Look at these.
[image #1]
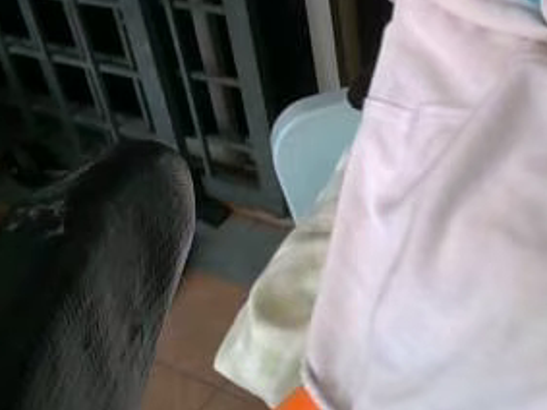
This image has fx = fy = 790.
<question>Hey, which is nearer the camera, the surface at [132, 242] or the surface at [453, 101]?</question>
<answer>The surface at [132, 242]</answer>
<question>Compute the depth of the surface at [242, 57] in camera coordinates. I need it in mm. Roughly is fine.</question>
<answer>1206mm</answer>
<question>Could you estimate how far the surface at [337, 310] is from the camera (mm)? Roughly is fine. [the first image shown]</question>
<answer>332mm</answer>
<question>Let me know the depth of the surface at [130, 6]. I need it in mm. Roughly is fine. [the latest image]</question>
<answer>1245mm</answer>
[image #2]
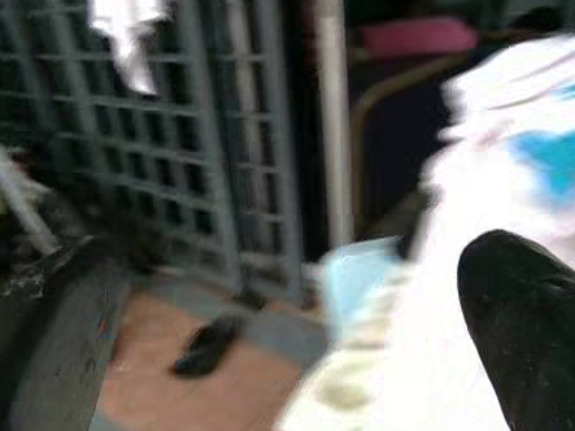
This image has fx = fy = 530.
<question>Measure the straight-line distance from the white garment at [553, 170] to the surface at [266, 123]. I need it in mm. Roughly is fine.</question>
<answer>965mm</answer>
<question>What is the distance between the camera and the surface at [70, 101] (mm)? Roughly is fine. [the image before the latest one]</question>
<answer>1491mm</answer>
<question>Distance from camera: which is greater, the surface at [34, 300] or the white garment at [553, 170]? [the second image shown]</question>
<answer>The white garment at [553, 170]</answer>
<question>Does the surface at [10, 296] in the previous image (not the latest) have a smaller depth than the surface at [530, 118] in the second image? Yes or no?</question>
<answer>Yes</answer>
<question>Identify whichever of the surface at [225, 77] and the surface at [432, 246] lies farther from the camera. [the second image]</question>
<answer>The surface at [225, 77]</answer>
